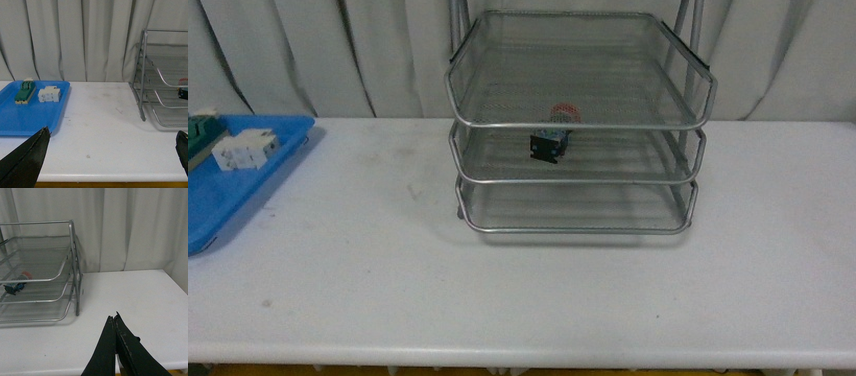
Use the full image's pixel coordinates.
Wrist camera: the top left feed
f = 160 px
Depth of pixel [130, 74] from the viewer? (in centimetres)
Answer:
Roughly 70.6 centimetres.
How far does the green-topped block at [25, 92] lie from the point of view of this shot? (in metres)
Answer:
It's about 0.593 metres away.
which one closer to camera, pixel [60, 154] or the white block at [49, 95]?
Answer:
Pixel [60, 154] is nearer the lens.
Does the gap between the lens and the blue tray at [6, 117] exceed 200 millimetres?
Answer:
Yes
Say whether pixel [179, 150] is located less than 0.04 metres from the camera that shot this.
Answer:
No
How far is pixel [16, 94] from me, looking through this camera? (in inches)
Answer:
It's 22.8 inches away.
